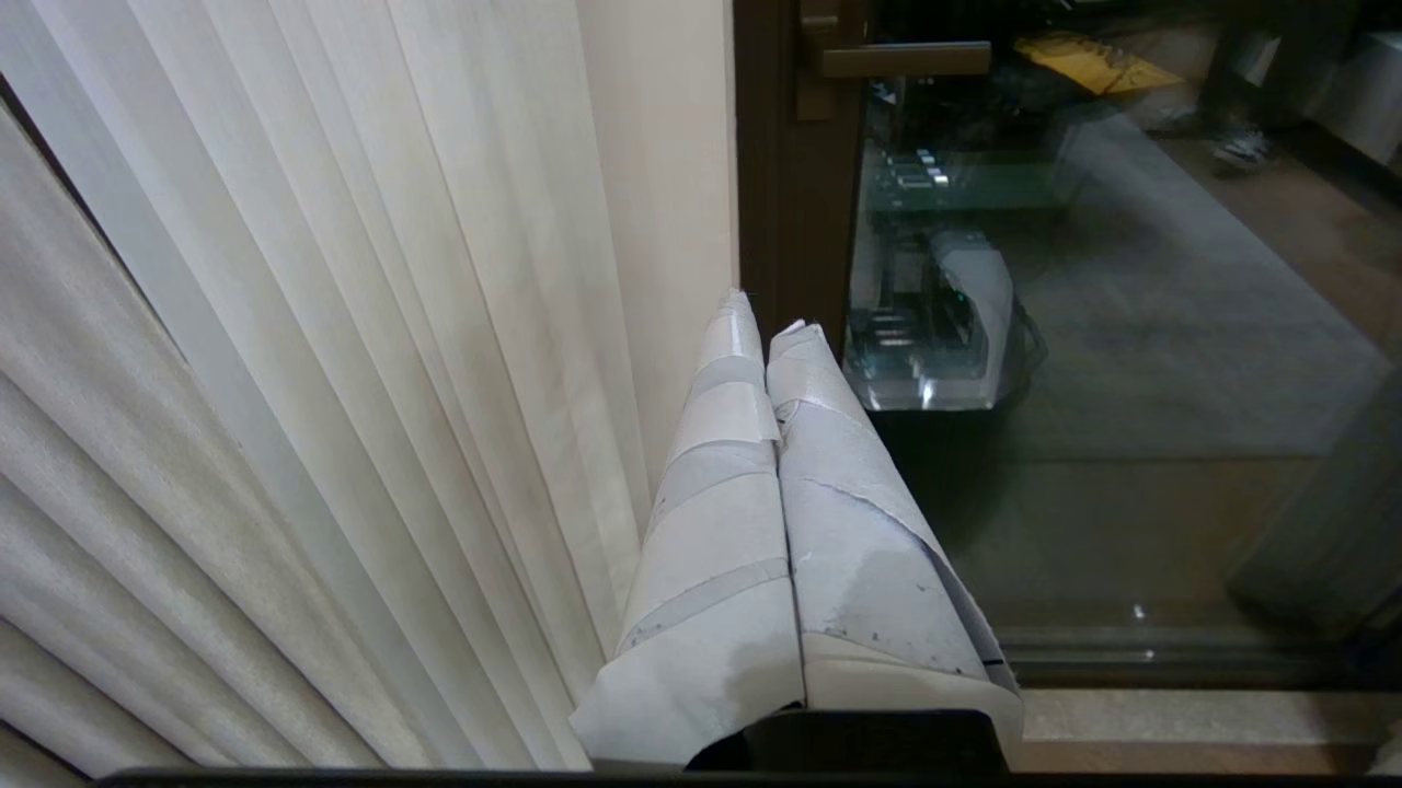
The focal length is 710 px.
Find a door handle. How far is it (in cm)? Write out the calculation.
Pixel: (839, 58)
Opposite edges: (802, 60), (990, 60)
Apparent size = 990 - 802 = 188 px
Physical size ≈ 13.9 cm
Depth = focal length * physical size / apparent size = 710 * 13.9 / 188 = 52.5 cm
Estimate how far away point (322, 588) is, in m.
0.571
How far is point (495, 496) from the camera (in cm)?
51.4
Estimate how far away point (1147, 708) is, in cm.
116.5
